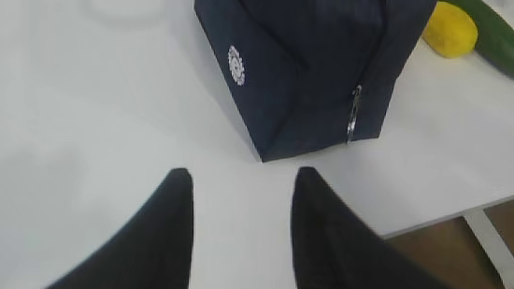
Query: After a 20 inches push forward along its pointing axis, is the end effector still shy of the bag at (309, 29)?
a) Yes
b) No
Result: b) No
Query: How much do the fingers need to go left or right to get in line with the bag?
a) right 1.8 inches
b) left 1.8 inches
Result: a) right 1.8 inches
